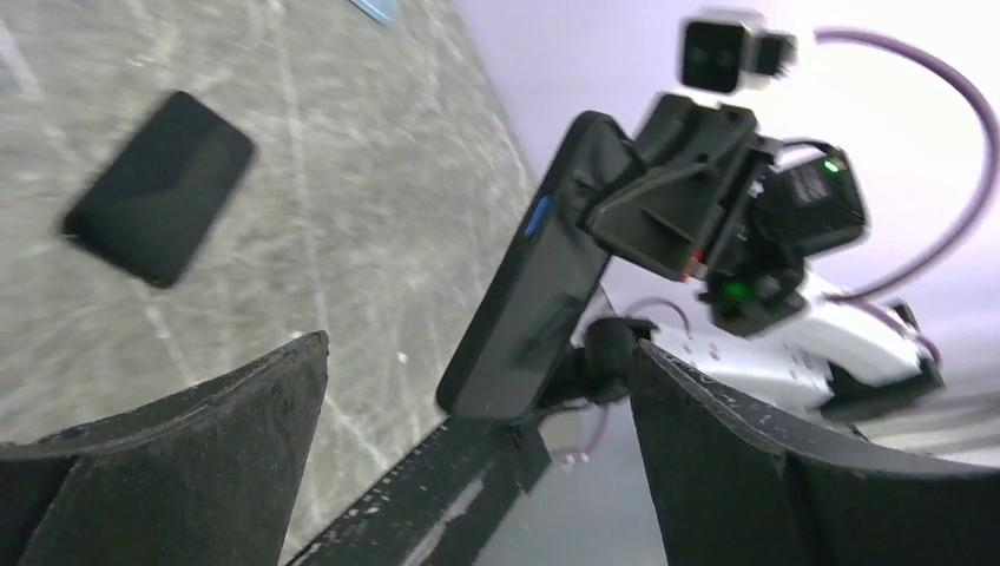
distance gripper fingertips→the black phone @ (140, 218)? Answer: about 11.6in
